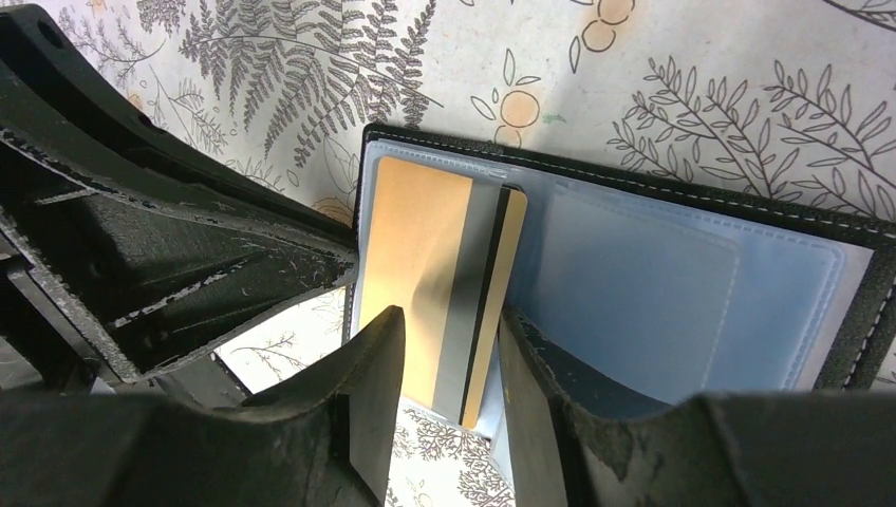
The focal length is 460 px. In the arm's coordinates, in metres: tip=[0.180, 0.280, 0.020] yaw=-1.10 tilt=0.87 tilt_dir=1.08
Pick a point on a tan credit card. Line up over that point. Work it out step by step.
Tan credit card: pixel (423, 243)
Where the gripper would land: (453, 313)
Error right in the image ≈ -0.011 m
Error up in the image ≈ 0.023 m
Image right, in the arm's axes = (cos(yaw), sin(yaw)) = (cos(-1.10), sin(-1.10)) = (0.454, -0.891)
Image up, in the arm's axes = (-sin(yaw), cos(yaw)) = (0.891, 0.454)
Move = error right × image right + error up × image up = -0.011 × (0.454, -0.891) + 0.023 × (0.891, 0.454) = (0.015, 0.020) m
Target = tip + move = (0.180, 0.280) + (0.015, 0.020) = (0.195, 0.300) m
Distance to move = √(0.015² + 0.020²) = 0.025 m
Lined up before moving (within 0.02 m)? 0.025 ≥ 0.02, so no
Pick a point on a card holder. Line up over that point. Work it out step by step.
Card holder: pixel (676, 296)
Where the gripper would land: (453, 313)
Error right in the image ≈ 0.065 m
Error up in the image ≈ 0.015 m
Image right, in the arm's axes = (cos(yaw), sin(yaw)) = (cos(-1.10), sin(-1.10)) = (0.454, -0.891)
Image up, in the arm's axes = (-sin(yaw), cos(yaw)) = (0.891, 0.454)
Move = error right × image right + error up × image up = 0.065 × (0.454, -0.891) + 0.015 × (0.891, 0.454) = (0.043, -0.051) m
Target = tip + move = (0.180, 0.280) + (0.043, -0.051) = (0.223, 0.229) m
Distance to move = √(0.043² + (-0.051)²) = 0.067 m
Lined up before moving (within 0.02 m)? 0.067 ≥ 0.02, so no
